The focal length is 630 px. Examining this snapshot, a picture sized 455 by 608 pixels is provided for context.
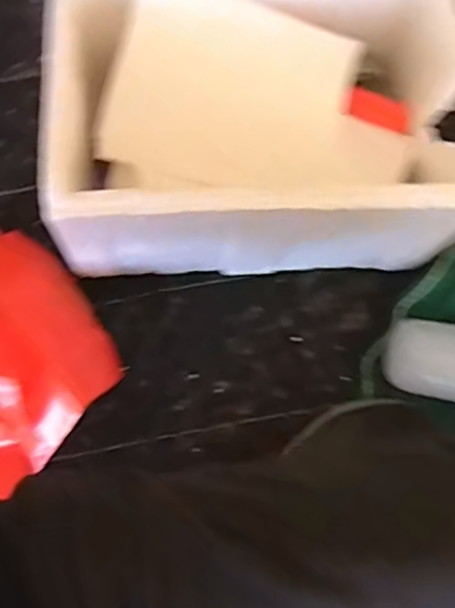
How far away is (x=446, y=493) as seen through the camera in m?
0.340

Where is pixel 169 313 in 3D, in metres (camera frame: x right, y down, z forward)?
(-0.077, 0.011, 0.843)

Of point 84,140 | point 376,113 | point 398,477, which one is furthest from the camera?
point 376,113

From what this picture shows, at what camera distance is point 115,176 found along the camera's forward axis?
2.490 ft

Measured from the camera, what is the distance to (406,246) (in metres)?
0.791

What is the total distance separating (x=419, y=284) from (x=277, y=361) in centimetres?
20.6

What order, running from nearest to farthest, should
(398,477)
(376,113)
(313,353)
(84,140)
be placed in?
(398,477)
(84,140)
(376,113)
(313,353)

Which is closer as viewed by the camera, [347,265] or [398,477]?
[398,477]

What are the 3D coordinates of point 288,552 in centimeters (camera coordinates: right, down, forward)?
(3.1, 12.8, 34.4)

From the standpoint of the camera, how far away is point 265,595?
35.1 cm

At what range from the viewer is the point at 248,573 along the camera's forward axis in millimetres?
347

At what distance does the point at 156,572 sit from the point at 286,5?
24.41 inches

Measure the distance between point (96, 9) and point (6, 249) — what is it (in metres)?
0.332

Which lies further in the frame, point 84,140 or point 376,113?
point 376,113

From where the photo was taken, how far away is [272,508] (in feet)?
1.138

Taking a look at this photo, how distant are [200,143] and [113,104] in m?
0.115

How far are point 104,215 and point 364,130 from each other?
13.86 inches

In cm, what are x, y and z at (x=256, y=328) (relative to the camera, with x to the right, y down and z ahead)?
(3.8, 3.1, 85.5)

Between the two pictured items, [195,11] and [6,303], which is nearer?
[195,11]

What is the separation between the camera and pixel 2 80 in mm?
930

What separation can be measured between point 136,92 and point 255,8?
17.0 centimetres

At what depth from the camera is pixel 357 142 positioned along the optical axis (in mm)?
780

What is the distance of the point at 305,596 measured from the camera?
1.149 feet
